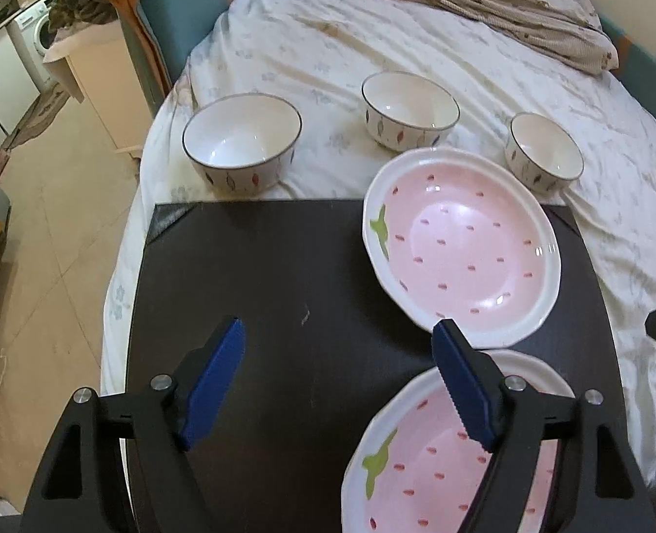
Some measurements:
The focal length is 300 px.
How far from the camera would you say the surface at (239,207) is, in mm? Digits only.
258
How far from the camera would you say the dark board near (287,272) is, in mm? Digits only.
235
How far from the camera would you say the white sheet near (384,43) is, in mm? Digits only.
406
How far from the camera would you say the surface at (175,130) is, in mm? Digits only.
292
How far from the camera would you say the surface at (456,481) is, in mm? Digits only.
162
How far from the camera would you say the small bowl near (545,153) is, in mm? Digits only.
300
